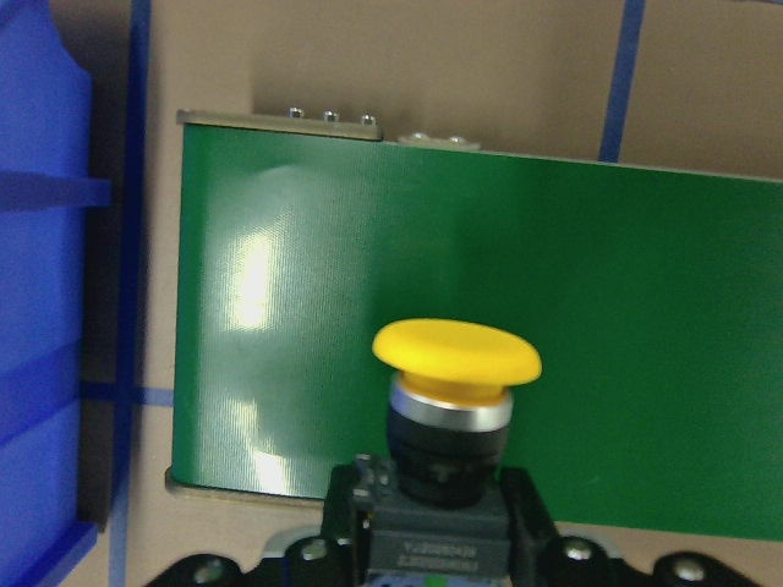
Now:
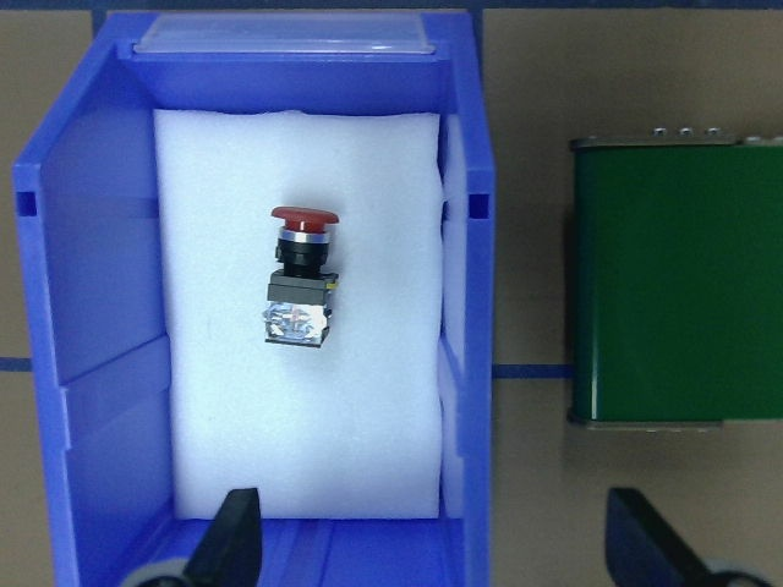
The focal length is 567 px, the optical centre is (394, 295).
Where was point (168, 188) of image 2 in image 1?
out of view
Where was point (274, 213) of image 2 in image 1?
out of view
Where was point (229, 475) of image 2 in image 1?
out of view
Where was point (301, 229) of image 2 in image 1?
out of view
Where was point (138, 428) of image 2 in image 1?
out of view
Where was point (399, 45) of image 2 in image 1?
out of view
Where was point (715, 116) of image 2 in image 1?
[438, 105]
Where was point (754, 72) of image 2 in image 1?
[492, 53]
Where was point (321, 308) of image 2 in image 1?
out of view
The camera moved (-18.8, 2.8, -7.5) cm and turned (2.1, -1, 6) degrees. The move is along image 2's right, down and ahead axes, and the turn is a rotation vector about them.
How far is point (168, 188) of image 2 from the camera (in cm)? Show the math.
Match in image 1: out of view, so can't triangulate
Estimated depth ~ 34.3 cm
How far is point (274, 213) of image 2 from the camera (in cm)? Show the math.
Match in image 1: out of view, so can't triangulate
Estimated depth ~ 31.8 cm
